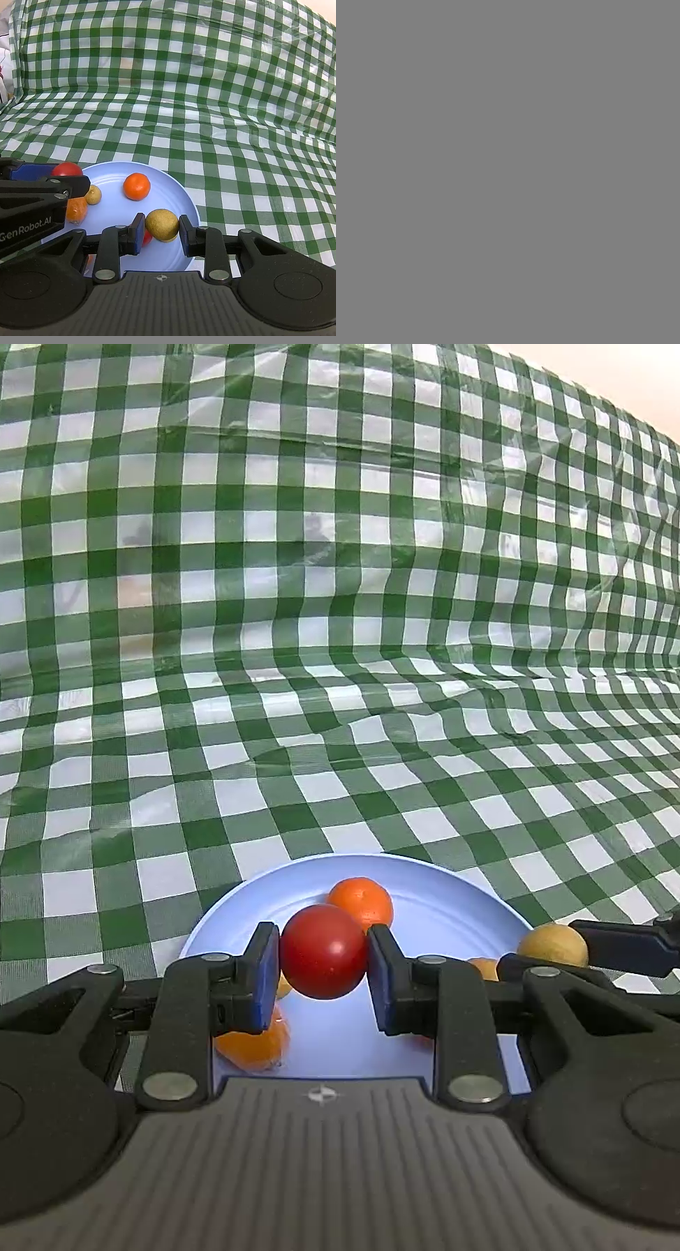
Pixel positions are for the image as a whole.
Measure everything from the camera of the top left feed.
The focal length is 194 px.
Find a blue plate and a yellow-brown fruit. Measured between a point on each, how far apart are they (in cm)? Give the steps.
Blue plate: at (177, 196), depth ≈ 26.6 cm
Yellow-brown fruit: at (162, 224), depth ≈ 13.4 cm
Difference in the image plane ≈ 2.1 cm
Depth difference = 26.6 − 13.4 = 13.2 cm
Distance = √(difference in the image plane² + depth difference²) = √(2.1² + 13.2²) = 13.4 cm
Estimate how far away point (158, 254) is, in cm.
21.8
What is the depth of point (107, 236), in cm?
8.6
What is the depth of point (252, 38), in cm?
38.2
